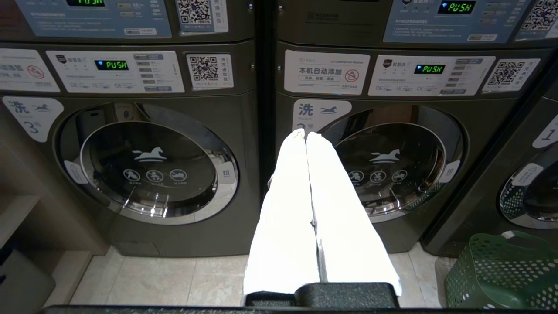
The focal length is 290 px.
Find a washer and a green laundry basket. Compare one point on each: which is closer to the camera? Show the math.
Washer: pixel (151, 153), depth ≈ 86.5 cm
Green laundry basket: pixel (502, 276), depth ≈ 117.5 cm
Depths: 86.5 < 117.5
Answer: washer
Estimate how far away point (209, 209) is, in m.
1.04
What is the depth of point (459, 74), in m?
0.68
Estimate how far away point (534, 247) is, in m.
1.04
